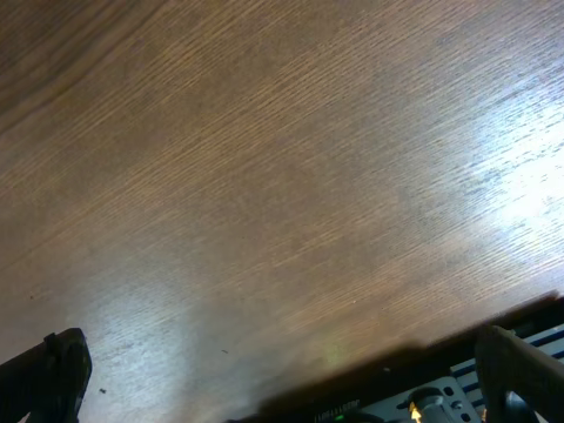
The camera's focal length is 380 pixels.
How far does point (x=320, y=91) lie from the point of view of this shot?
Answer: Roughly 234 millimetres.
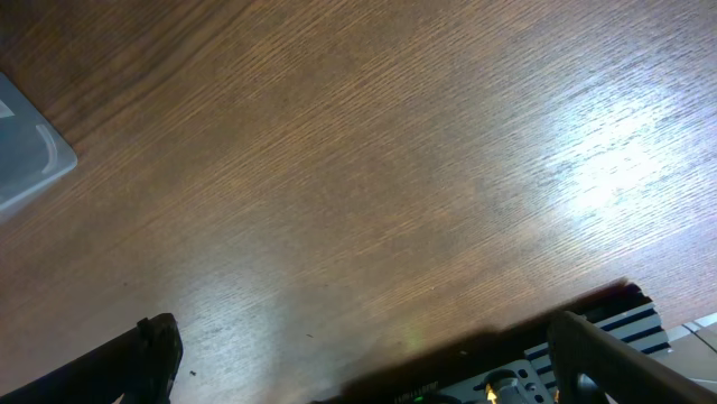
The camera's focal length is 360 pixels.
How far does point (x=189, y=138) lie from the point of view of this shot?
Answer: Roughly 256 millimetres.
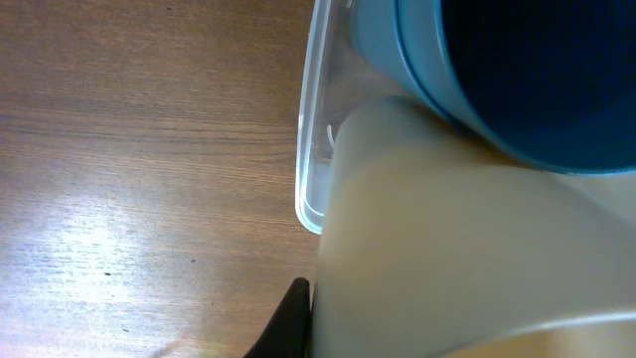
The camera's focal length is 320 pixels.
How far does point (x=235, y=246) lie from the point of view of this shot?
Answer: Roughly 321 millimetres.
